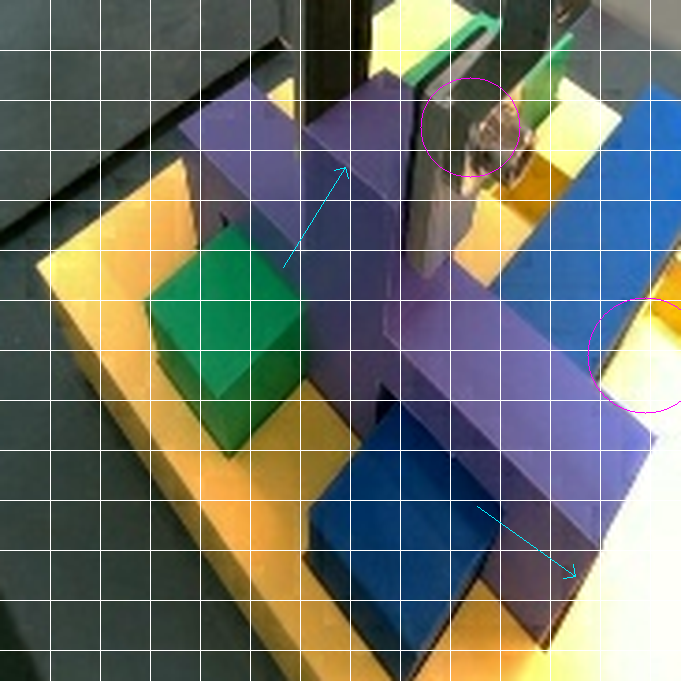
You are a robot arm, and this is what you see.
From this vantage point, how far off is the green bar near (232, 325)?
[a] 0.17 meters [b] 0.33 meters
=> [a] 0.17 meters
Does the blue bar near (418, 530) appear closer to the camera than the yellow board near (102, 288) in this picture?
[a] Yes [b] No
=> [a] Yes
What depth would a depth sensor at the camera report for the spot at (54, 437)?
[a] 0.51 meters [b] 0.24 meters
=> [b] 0.24 meters
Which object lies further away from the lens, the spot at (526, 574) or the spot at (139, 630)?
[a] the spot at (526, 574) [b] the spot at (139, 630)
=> [b] the spot at (139, 630)
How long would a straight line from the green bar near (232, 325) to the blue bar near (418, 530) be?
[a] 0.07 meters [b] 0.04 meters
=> [a] 0.07 meters
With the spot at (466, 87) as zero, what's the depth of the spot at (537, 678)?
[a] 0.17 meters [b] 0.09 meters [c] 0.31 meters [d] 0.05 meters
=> [d] 0.05 meters
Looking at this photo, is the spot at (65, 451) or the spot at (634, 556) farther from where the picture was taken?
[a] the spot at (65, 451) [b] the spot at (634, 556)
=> [a] the spot at (65, 451)
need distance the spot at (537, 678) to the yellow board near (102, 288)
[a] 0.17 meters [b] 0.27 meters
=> [a] 0.17 meters
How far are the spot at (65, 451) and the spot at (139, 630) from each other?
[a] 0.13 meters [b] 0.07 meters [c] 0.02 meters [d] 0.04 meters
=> [b] 0.07 meters
